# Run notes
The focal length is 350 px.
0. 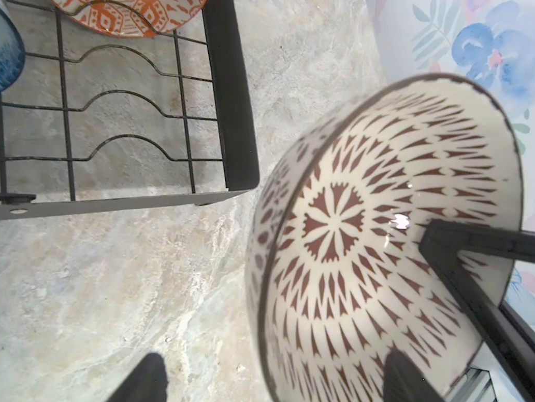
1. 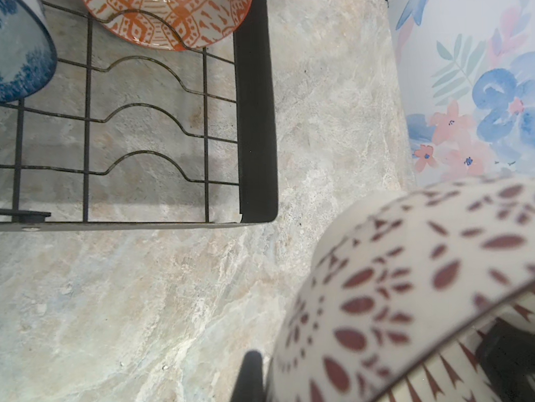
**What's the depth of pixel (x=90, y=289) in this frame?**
around 253 mm

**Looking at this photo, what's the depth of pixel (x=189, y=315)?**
around 296 mm

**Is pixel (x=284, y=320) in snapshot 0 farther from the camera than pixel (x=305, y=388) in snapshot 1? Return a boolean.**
true

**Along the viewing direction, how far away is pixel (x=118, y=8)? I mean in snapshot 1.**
around 259 mm

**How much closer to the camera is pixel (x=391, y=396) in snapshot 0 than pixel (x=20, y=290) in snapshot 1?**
138 mm

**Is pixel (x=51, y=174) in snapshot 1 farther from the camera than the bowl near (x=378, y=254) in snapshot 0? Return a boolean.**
true

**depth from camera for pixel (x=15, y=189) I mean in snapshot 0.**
around 243 mm

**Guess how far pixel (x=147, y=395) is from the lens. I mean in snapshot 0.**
around 81 mm

